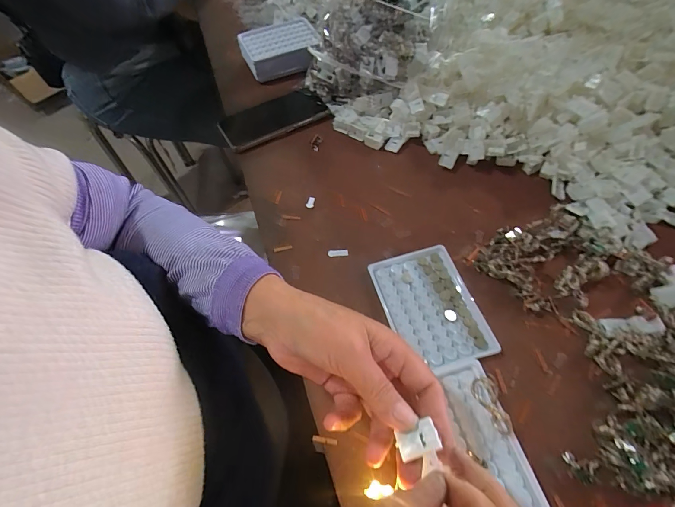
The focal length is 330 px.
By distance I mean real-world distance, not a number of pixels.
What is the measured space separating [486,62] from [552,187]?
0.200 metres

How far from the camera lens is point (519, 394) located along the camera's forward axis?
0.308 meters

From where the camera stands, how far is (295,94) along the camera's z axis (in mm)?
559

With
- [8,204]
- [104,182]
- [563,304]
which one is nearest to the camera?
[8,204]

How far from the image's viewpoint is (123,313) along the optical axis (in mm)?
218

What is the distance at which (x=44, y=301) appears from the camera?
0.603 ft

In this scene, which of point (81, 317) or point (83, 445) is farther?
point (81, 317)

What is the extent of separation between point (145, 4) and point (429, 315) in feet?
2.729

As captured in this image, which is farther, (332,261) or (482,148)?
(482,148)

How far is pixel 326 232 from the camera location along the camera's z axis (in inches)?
16.15

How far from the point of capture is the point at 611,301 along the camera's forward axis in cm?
35.7

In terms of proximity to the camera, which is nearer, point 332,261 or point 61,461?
point 61,461

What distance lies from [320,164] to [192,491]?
39.4cm

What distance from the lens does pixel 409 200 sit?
43.6 cm

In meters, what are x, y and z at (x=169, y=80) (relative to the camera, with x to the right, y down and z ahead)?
(-0.498, -0.512, 0.969)

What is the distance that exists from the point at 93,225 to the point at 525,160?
516mm

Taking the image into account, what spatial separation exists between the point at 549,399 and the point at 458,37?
0.508 meters

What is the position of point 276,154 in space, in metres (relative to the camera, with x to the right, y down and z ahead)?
(-0.091, -0.148, 0.488)

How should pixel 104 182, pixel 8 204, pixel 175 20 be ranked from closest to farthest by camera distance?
pixel 8 204 < pixel 104 182 < pixel 175 20

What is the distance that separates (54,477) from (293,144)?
444 millimetres

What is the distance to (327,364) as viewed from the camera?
0.736ft

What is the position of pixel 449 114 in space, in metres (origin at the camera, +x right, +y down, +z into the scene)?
(0.166, -0.206, 0.485)

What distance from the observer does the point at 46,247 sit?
19.9cm
